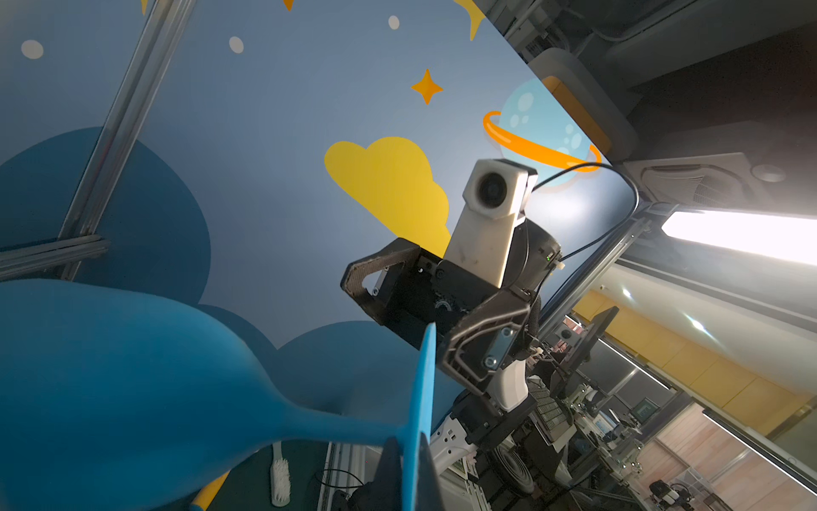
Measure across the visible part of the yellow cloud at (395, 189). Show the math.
True size ≈ 16.9 cm
Edge pixels: (374, 215), (425, 156)
Size in the image = √((425 - 374)² + (215 - 156)²) = 78 px
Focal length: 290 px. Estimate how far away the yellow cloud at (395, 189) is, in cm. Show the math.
Distance = focal length · true size / size in the image = 290 · 16.9 / 78 = 62.8 cm
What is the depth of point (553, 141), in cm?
65.5
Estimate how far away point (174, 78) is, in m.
0.551
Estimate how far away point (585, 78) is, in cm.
206.9
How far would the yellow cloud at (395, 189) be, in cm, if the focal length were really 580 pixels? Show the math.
Distance = focal length · true size / size in the image = 580 · 16.9 / 78 = 125.7 cm
